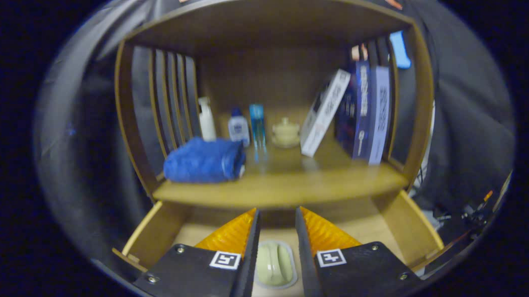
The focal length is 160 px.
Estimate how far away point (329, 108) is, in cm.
36.9
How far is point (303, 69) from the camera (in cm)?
48.3
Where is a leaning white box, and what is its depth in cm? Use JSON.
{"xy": [324, 112], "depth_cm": 37.4}
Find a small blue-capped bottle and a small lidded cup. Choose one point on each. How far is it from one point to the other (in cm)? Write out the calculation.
Small blue-capped bottle: at (238, 127), depth ≈ 47.9 cm
Small lidded cup: at (285, 132), depth ≈ 45.9 cm
Difference across the image ≈ 14.1 cm
Depth difference = 47.9 - 45.9 = 2.0 cm
Total distance = sqrt(difference across the image^2 + depth difference^2) = sqrt(14.1^2 + 2.0^2) = 14.2 cm
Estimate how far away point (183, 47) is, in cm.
30.2
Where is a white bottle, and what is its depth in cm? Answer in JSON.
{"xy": [206, 120], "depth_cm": 45.2}
